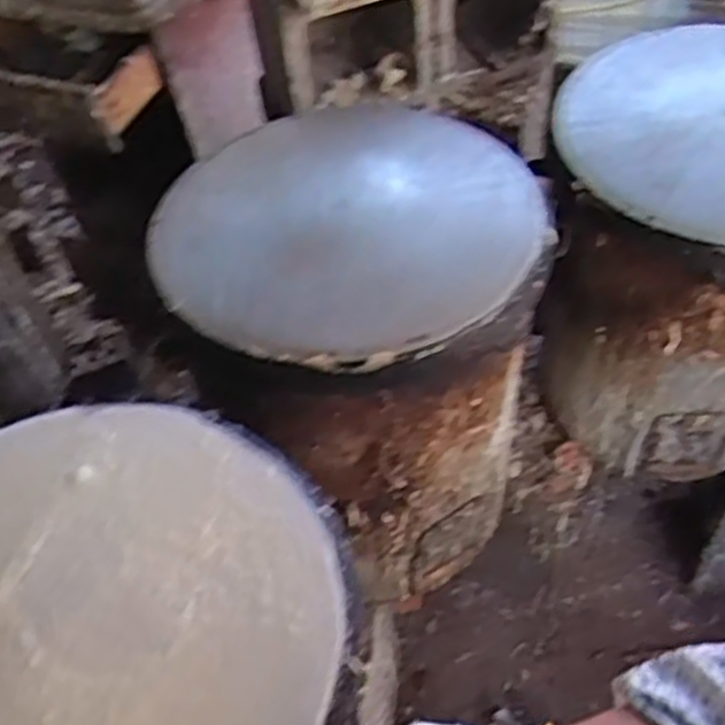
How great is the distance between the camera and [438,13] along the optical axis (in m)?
1.048

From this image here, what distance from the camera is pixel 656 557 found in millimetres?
1506

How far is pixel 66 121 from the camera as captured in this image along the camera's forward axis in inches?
51.81

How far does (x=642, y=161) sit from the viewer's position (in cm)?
89.0

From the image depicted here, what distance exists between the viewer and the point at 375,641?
112.0 cm

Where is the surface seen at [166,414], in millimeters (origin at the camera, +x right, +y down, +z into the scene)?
(-156, 42, 712)

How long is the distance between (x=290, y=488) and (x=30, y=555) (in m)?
0.185

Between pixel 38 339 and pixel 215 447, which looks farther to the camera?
pixel 38 339

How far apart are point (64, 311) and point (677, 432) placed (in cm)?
133.5

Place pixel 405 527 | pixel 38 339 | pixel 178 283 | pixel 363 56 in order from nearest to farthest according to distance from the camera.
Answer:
pixel 178 283 → pixel 405 527 → pixel 363 56 → pixel 38 339

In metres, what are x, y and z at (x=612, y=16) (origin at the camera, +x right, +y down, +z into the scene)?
(0.464, -0.640, 1.588)

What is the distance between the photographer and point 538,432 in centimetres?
125.9

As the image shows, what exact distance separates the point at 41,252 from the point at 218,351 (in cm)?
141.9

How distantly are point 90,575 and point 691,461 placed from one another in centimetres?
83.4

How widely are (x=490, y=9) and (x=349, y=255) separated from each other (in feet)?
1.589

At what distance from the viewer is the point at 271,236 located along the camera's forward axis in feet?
2.766

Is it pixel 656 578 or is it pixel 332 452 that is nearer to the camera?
pixel 332 452

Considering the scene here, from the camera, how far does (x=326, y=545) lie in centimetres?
63.1

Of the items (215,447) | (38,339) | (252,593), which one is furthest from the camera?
(38,339)

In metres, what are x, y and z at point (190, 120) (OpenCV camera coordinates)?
(-0.284, -0.402, 1.479)

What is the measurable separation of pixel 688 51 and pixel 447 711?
1.089 m

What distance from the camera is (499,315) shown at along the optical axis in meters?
0.766
